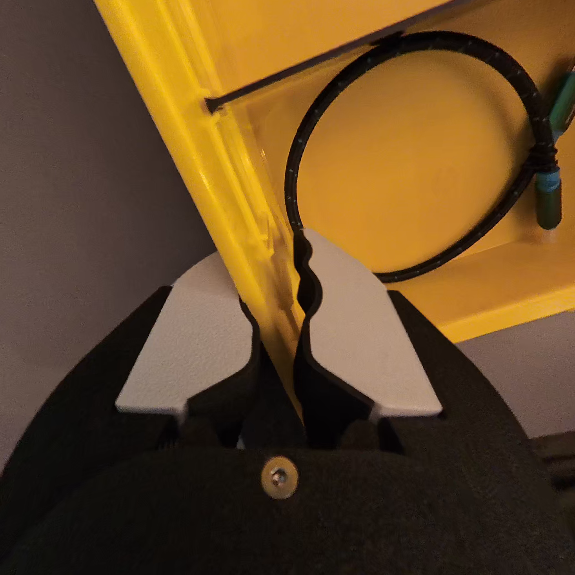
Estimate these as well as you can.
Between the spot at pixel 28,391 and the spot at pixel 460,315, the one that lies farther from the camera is the spot at pixel 28,391.
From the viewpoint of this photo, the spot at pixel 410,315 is 0.09 metres away.
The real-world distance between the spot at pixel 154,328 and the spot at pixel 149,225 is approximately 0.12 metres.
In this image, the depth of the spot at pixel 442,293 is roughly 0.19 metres.
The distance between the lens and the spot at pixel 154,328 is 0.08 metres.
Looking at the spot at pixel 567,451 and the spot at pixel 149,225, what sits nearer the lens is the spot at pixel 149,225.
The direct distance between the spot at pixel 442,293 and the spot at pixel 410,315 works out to 0.12 metres.
